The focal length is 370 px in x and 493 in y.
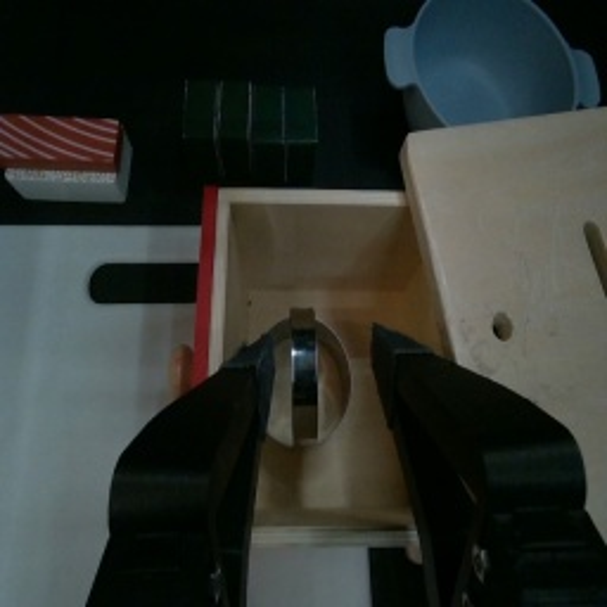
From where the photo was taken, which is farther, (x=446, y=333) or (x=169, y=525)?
(x=446, y=333)

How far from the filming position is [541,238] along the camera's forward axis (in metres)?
0.157

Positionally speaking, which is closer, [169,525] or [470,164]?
[169,525]

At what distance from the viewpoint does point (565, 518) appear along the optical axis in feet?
0.231

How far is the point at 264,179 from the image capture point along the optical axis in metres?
0.285

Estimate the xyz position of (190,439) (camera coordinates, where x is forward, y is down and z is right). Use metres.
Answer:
(0.078, 0.022, -0.024)

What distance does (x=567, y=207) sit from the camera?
162 mm

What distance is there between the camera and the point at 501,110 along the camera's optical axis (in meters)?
0.297

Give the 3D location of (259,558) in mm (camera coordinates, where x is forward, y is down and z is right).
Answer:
(218, 113, -26)

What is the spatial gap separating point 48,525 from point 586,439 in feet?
0.884

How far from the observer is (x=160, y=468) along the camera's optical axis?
0.235ft

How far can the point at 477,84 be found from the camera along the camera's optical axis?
303 mm

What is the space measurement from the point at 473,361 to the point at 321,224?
8.7 centimetres

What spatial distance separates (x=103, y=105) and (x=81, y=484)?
21.4 centimetres

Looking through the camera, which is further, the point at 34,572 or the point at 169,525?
the point at 34,572

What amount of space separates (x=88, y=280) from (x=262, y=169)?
13.4cm

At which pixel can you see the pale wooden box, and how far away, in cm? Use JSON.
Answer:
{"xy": [510, 226], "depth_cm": 15.7}

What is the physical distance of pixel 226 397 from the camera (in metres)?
0.094
